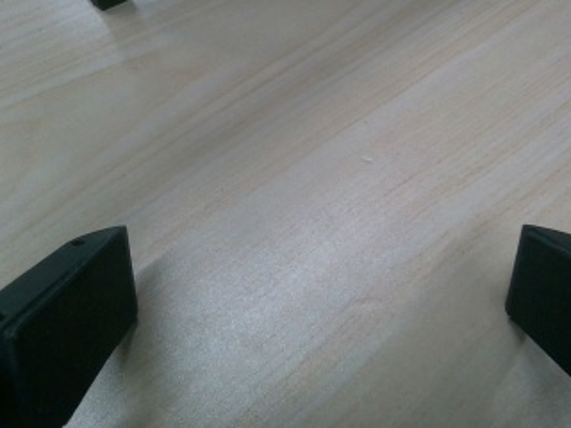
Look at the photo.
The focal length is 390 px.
**Could you estimate how far point x=197, y=275 is from the camera (cm)? Answer in a sentence.**
From where the picture was taken, point x=197, y=275 is about 12.5 cm away.

**Along the viewing direction, how far away is point x=536, y=314 (cm)? Tell me briefly.**
Judging by eye, point x=536, y=314 is 8.6 cm from the camera.

**Can you tell me whether point x=529, y=380 or point x=250, y=163 is closer to the camera? Answer in a sentence.**
Comparing how far point x=529, y=380 and point x=250, y=163 are from the camera, the nearer is point x=529, y=380.

**Does point x=391, y=172 lie farther from the camera than point x=473, y=22? True or false?**
false

